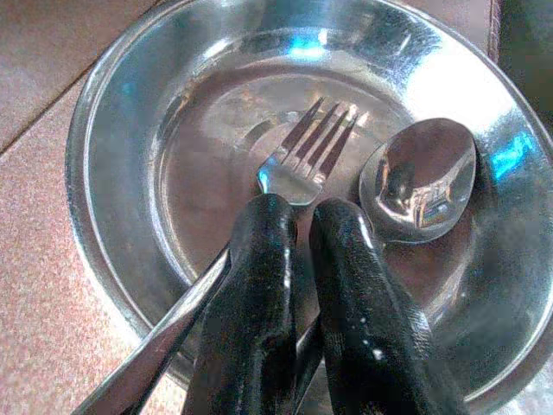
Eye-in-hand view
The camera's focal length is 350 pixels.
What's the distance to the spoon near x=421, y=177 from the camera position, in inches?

About 5.4in.

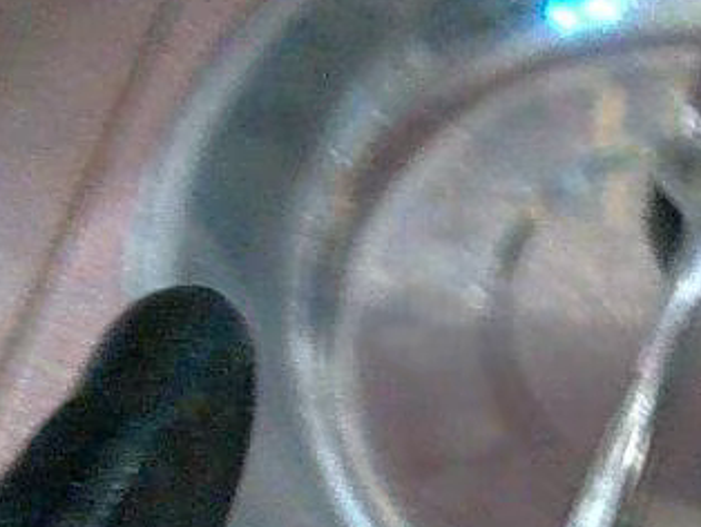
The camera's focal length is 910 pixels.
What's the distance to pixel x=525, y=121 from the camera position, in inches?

About 6.4in.

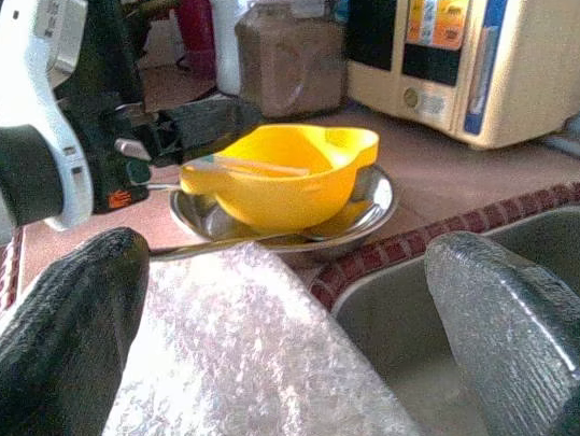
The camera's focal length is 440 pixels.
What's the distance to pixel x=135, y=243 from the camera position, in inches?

About 3.5in.

